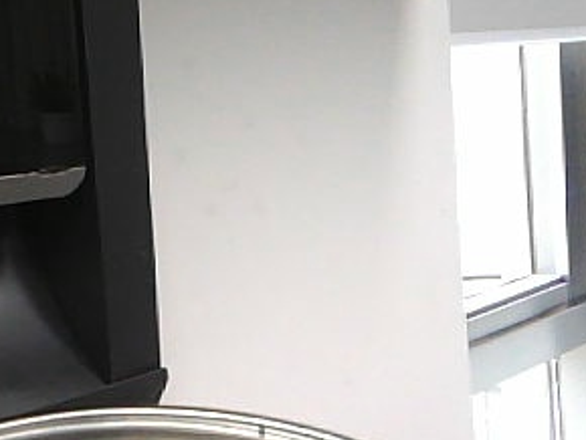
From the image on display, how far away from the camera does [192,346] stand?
605 millimetres

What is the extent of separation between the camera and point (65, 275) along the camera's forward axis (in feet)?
1.568

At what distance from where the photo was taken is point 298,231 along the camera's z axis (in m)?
0.674

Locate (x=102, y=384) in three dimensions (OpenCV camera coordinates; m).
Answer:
(-0.094, 0.081, 0.479)

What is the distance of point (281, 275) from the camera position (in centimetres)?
66.3

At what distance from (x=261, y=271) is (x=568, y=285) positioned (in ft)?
3.993

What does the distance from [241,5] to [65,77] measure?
0.200m

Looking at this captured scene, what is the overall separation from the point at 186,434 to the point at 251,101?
0.471 metres

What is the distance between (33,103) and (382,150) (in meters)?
0.332

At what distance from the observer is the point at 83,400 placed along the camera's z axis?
468 millimetres

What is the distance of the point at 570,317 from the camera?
1.736m

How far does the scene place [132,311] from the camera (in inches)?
19.00

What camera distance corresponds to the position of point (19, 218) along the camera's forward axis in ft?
1.583

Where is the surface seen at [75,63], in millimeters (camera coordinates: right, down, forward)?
(-100, -72, 454)

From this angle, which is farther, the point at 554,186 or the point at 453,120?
the point at 554,186

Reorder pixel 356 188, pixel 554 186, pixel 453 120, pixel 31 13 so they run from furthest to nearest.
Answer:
pixel 554 186, pixel 453 120, pixel 356 188, pixel 31 13

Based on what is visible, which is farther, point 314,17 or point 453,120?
point 453,120

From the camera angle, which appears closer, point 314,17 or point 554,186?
point 314,17

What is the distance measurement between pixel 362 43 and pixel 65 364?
0.351 metres

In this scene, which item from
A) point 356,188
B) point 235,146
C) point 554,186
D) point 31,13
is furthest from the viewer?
point 554,186

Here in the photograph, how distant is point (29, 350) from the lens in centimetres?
46.8

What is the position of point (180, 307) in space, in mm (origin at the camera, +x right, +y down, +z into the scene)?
(-67, 53, 596)
